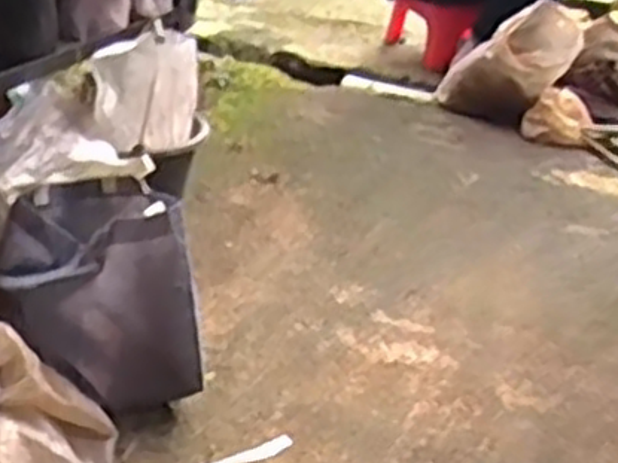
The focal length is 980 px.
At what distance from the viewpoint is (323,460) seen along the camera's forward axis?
121.0 cm

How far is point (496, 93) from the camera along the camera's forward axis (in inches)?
90.28

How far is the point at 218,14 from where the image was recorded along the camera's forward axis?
2870 mm

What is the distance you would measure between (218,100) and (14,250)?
3.373ft

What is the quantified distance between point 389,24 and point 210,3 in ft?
1.709

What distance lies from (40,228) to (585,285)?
2.996ft

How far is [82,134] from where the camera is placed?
1.480m

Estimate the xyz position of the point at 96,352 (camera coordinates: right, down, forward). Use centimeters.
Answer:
(-26.5, 15.2, 121.0)

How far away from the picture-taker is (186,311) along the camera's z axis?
3.978 feet

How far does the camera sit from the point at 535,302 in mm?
1609

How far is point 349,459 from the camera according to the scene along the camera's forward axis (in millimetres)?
1218

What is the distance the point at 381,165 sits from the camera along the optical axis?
206.4cm

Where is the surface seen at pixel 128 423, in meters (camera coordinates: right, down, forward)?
(-0.229, 0.245, 1.226)

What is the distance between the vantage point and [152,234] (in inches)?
45.23

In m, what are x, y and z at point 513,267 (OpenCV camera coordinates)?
(0.360, 0.066, 1.726)
